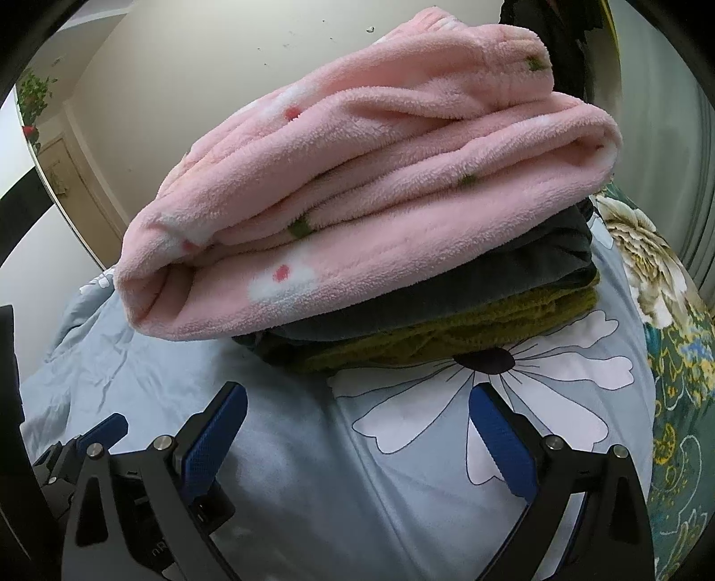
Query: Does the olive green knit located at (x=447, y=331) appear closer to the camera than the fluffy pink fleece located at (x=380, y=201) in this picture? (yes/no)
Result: No.
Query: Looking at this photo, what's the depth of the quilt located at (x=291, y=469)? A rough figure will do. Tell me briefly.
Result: The quilt located at (x=291, y=469) sits about 6 inches away.
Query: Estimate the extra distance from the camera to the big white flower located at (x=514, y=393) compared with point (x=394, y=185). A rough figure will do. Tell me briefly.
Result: 2 inches.
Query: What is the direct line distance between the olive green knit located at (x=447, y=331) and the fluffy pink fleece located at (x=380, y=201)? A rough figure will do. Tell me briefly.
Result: Around 5 inches, point to point.
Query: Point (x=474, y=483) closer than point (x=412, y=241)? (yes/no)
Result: No.
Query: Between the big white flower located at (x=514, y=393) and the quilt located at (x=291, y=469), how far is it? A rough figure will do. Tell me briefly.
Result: That's roughly 6 inches.
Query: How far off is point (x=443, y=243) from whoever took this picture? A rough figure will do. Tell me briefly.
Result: Roughly 4 inches.
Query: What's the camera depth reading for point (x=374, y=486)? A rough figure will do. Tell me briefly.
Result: 6 inches.
